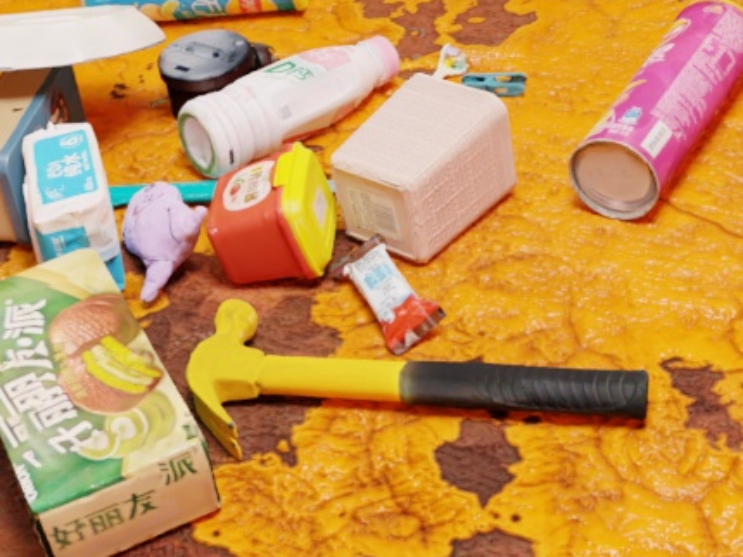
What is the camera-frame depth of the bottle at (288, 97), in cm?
130.8
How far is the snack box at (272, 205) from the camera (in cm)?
116.6
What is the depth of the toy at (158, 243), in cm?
119.5
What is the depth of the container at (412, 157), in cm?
117.0
